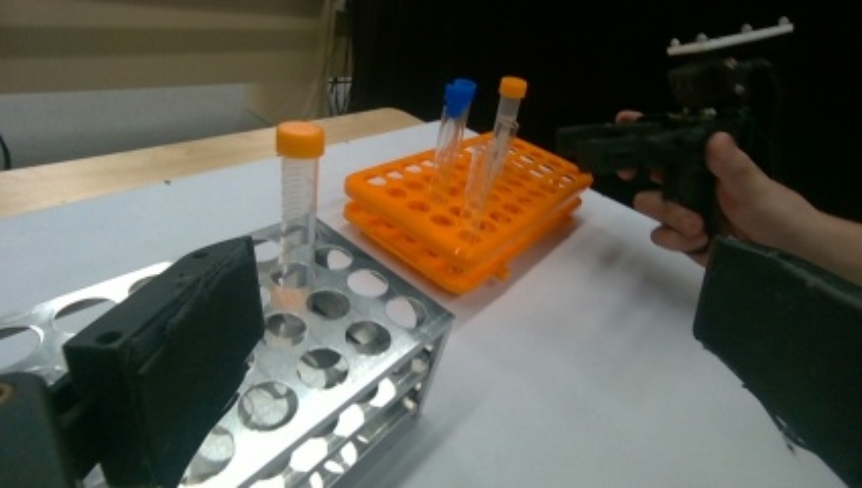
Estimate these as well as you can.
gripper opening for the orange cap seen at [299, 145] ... 20mm
